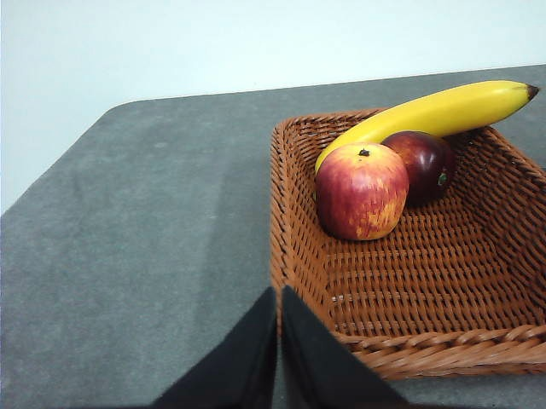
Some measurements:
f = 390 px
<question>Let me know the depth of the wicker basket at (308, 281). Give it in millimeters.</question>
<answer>About 242 mm.</answer>
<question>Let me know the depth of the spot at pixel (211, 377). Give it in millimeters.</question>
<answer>About 74 mm.</answer>
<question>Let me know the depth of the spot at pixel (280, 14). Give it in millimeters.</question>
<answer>About 634 mm.</answer>
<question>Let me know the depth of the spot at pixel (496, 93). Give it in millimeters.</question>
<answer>About 321 mm.</answer>
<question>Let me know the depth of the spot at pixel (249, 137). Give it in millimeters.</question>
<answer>About 531 mm.</answer>
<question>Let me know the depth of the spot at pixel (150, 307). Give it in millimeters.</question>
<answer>About 283 mm.</answer>
